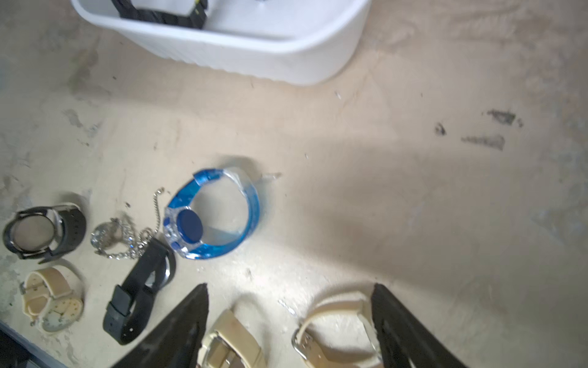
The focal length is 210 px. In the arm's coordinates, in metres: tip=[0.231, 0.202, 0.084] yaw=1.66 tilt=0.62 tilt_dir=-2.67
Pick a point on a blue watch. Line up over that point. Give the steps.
Blue watch: pixel (182, 224)
Going straight down, the gripper lands at: (315, 259)
Offset right in the image ≈ -0.106 m
Offset up in the image ≈ 0.026 m
Image right, in the arm's axes = (cos(yaw), sin(yaw)) = (cos(1.66), sin(1.66)) = (-0.089, 0.996)
Image up, in the arm's axes = (-sin(yaw), cos(yaw)) = (-0.996, -0.089)
Move = offset right × image right + offset up × image up = -0.106 × (-0.089, 0.996) + 0.026 × (-0.996, -0.089) = (-0.016, -0.108) m
Target = tip + move = (0.231, 0.202) + (-0.016, -0.108) = (0.215, 0.094) m
Distance to move = √((-0.016)² + (-0.108)²) = 0.109 m
Lined up already (within 0.02 m)? 0.109 ≥ 0.02, so no
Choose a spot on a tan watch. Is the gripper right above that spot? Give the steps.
Tan watch: pixel (235, 344)
Going straight down, the gripper lands at: (315, 259)
Offset right in the image ≈ -0.056 m
Offset up in the image ≈ -0.054 m
Image right, in the arm's axes = (cos(yaw), sin(yaw)) = (cos(1.66), sin(1.66)) = (-0.089, 0.996)
Image up, in the arm's axes = (-sin(yaw), cos(yaw)) = (-0.996, -0.089)
Move = offset right × image right + offset up × image up = -0.056 × (-0.089, 0.996) + (-0.054) × (-0.996, -0.089) = (0.059, -0.051) m
Target = tip + move = (0.231, 0.202) + (0.059, -0.051) = (0.290, 0.151) m
Distance to move = √(0.059² + (-0.051)²) = 0.078 m
Lined up (within 0.02 m)? 0.078 ≥ 0.02, so no
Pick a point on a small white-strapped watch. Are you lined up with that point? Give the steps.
Small white-strapped watch: pixel (52, 305)
Going straight down, the gripper lands at: (315, 259)
Offset right in the image ≈ -0.264 m
Offset up in the image ≈ -0.055 m
Image right, in the arm's axes = (cos(yaw), sin(yaw)) = (cos(1.66), sin(1.66)) = (-0.089, 0.996)
Image up, in the arm's axes = (-sin(yaw), cos(yaw)) = (-0.996, -0.089)
Move = offset right × image right + offset up × image up = -0.264 × (-0.089, 0.996) + (-0.055) × (-0.996, -0.089) = (0.078, -0.258) m
Target = tip + move = (0.231, 0.202) + (0.078, -0.258) = (0.309, -0.056) m
Distance to move = √(0.078² + (-0.258)²) = 0.270 m
Lined up (within 0.02 m)? 0.270 ≥ 0.02, so no
